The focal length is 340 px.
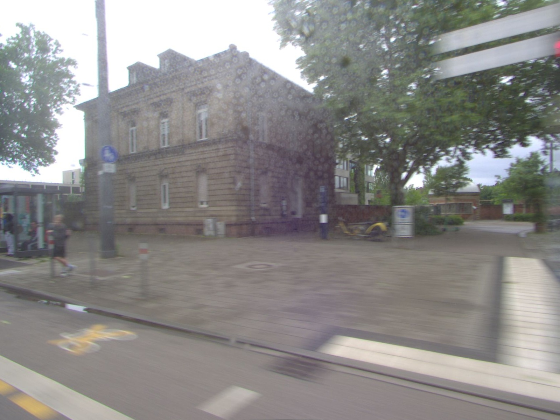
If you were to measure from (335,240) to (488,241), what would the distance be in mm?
8435

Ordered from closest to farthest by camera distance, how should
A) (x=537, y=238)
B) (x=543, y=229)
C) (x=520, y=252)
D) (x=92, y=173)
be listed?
(x=520, y=252), (x=537, y=238), (x=543, y=229), (x=92, y=173)

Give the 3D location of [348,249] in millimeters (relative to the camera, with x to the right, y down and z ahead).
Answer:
(2789, 1557, 13976)

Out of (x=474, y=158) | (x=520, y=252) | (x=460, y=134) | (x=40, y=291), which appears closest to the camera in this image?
(x=40, y=291)

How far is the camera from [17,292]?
7.69m

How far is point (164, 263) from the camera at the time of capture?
10.7 meters

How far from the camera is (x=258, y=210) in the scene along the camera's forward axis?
20.7m

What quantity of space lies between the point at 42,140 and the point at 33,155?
3639mm

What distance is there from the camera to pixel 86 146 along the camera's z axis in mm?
27819

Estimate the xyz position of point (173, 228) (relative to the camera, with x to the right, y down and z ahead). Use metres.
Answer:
(-6.78, 1.14, 21.83)

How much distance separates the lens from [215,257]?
11841 millimetres

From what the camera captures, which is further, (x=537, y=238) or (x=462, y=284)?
(x=537, y=238)

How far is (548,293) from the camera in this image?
21.4ft

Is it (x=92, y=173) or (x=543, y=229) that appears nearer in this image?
(x=543, y=229)

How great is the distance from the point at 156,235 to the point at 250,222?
602 cm

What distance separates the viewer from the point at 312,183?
26.2 m

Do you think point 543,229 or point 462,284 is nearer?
point 462,284

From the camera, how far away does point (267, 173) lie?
2180 cm

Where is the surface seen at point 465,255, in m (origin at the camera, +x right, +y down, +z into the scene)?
(6.67, 1.58, 12.24)

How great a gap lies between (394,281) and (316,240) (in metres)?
10.1

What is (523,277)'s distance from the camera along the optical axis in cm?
817

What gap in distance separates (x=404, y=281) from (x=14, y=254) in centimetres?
1420

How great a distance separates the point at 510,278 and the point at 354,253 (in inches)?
215
